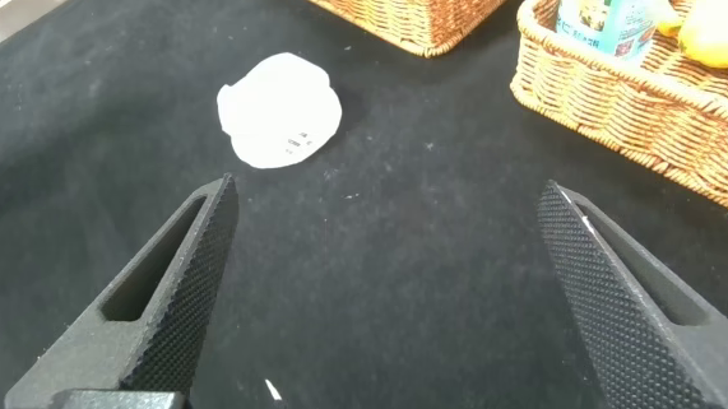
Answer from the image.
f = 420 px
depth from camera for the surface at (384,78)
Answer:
383 mm
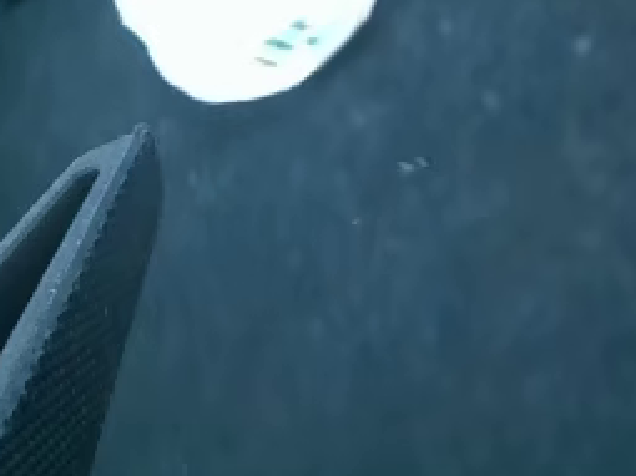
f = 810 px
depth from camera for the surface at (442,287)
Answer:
263 mm
